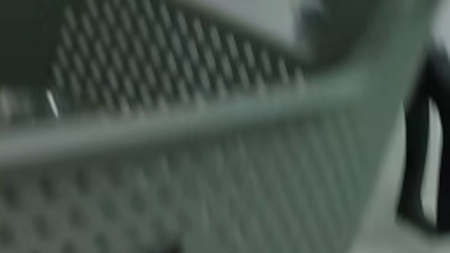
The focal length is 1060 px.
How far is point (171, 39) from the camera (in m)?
0.494
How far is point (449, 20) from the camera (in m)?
1.005
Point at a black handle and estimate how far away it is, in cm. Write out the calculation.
Position in the image: (442, 88)
Edge pixels: (427, 235), (448, 56)
Size in the image = √((448 - 427)² + (235 - 56)²) = 180 px
Physical size ≈ 9.9 cm
Distance = focal length · physical size / size in the image = 1060 · 9.9 / 180 = 58.3 cm
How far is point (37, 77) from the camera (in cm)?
52.8
